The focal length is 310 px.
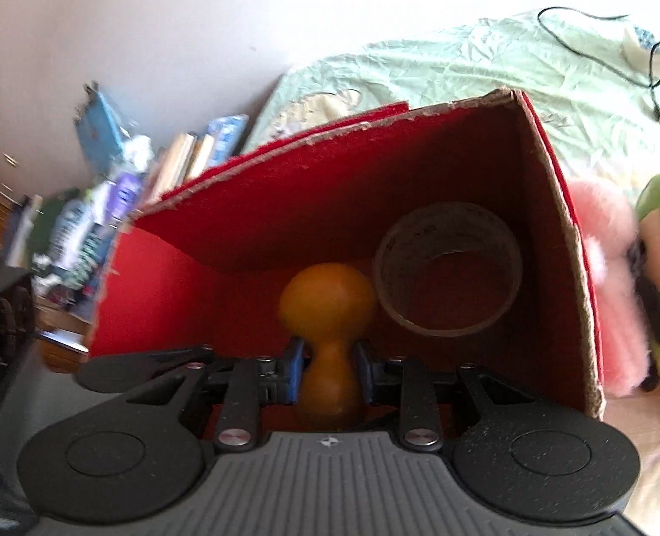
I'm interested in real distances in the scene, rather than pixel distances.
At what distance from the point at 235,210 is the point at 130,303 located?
0.409 ft

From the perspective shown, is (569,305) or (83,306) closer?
(569,305)

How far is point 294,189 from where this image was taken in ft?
0.60

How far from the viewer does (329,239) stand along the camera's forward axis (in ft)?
0.77

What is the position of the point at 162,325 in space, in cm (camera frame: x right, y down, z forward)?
(-15.0, 5.2, 25.6)

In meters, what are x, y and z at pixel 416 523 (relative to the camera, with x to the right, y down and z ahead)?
(0.013, 0.039, 0.035)

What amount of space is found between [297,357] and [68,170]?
4.305 feet

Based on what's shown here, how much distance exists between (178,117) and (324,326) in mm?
731

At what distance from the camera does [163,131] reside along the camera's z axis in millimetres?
678

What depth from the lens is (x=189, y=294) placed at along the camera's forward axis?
11.37 inches

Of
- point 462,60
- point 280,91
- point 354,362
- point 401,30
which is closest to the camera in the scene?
point 354,362

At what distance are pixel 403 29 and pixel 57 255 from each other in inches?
32.80

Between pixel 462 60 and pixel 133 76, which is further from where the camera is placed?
pixel 133 76

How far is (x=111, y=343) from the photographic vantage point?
20.7cm

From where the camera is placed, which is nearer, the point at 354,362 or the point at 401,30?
the point at 354,362

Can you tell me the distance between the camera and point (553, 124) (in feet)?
0.72

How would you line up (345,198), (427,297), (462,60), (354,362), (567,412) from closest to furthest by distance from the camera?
(567,412) → (354,362) → (345,198) → (427,297) → (462,60)

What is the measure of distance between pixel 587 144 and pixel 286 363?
11.47 inches

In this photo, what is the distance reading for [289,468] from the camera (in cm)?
4.8

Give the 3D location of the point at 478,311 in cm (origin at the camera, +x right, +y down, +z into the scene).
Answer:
(9.8, 2.8, 19.3)

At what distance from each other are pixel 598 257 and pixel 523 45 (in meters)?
0.34

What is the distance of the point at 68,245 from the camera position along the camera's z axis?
55.5cm

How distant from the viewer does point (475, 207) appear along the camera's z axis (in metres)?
0.16
